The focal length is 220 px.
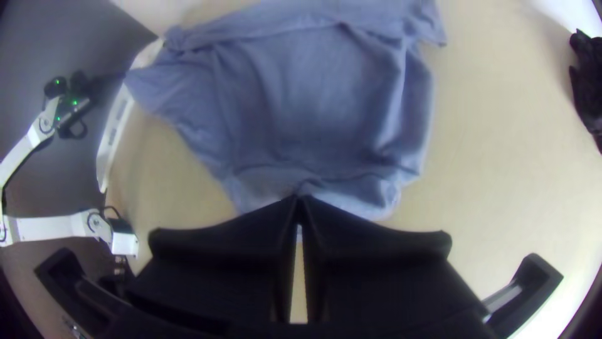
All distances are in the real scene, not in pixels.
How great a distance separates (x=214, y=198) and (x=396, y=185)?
0.730 feet

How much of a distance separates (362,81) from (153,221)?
0.41 m

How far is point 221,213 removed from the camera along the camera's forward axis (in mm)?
252

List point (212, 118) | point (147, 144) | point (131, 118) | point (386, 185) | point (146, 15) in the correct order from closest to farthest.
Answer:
point (386, 185)
point (212, 118)
point (147, 144)
point (131, 118)
point (146, 15)

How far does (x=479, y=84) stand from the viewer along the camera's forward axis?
6.85 inches

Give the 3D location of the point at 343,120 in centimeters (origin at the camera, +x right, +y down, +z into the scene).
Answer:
(4.3, -2.4, 21.8)

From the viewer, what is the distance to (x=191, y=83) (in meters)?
0.36

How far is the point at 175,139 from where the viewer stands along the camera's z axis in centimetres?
34.2

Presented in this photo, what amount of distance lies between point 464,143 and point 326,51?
19.3 centimetres

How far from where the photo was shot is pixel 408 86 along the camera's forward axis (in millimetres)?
198

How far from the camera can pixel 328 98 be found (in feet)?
0.76

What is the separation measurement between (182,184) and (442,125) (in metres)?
0.36

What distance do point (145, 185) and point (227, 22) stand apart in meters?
0.37

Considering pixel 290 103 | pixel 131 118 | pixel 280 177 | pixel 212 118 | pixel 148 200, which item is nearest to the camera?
pixel 280 177

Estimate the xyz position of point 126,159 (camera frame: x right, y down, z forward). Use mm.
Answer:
(-461, 42, 427)

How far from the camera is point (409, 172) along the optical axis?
18.2cm

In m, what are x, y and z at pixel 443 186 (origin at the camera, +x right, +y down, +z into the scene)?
(0.132, 0.040, 0.168)

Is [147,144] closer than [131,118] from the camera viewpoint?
Yes

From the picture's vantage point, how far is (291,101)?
0.816 feet

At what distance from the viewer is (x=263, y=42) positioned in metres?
0.30

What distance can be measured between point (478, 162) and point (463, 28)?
0.18 m

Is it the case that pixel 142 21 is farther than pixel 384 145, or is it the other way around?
pixel 142 21

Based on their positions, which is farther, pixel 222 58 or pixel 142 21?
pixel 142 21
